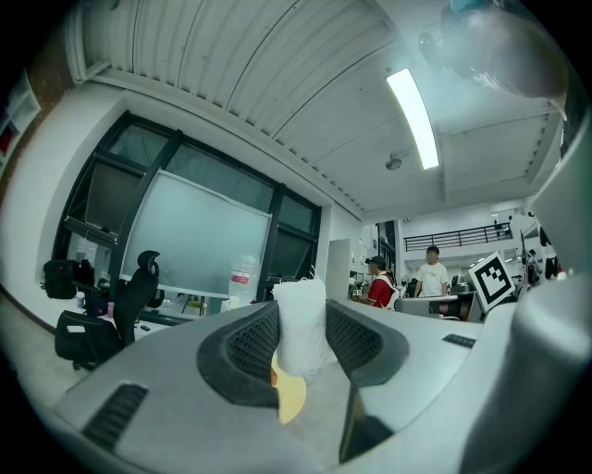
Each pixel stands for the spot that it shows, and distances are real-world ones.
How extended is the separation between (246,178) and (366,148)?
1735 millimetres

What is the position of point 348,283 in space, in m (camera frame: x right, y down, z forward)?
(0.707, 0.684, 1.831)

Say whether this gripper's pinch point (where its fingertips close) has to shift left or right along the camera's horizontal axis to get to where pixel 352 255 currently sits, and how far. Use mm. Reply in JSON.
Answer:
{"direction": "right", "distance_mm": 812}

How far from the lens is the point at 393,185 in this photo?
2120 mm

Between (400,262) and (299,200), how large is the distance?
6.865 meters

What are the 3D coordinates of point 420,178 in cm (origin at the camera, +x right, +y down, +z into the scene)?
(199.7, -92.4, 174.8)

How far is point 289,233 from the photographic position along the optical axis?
7.219 feet

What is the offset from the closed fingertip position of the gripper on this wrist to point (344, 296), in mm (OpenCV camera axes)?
(644, 808, 1688)

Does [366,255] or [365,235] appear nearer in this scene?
[366,255]

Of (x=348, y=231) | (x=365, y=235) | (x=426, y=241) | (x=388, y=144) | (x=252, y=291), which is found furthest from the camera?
(x=426, y=241)

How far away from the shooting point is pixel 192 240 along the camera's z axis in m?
1.343

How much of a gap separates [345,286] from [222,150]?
98.89 inches

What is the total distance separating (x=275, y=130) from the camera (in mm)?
1558

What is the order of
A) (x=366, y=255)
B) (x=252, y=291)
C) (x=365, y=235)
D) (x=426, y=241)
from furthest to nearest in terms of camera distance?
1. (x=426, y=241)
2. (x=365, y=235)
3. (x=366, y=255)
4. (x=252, y=291)

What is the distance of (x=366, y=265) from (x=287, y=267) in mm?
1344

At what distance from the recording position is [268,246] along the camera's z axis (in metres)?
1.886

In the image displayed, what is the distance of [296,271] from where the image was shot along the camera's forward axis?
2.432 m

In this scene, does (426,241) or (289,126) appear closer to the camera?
(289,126)

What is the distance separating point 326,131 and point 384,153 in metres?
0.849

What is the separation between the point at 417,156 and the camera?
1425 mm

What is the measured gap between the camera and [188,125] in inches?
44.80

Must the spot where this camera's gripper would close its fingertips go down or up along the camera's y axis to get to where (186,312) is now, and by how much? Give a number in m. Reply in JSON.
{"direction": "down", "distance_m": 0.841}

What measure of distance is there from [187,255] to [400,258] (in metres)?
8.377

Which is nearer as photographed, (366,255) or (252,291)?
(252,291)

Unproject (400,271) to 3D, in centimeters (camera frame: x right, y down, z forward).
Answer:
(526.1, 189.7, 612.9)

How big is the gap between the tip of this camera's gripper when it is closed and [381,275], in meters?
1.704

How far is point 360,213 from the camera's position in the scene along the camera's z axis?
315.0cm
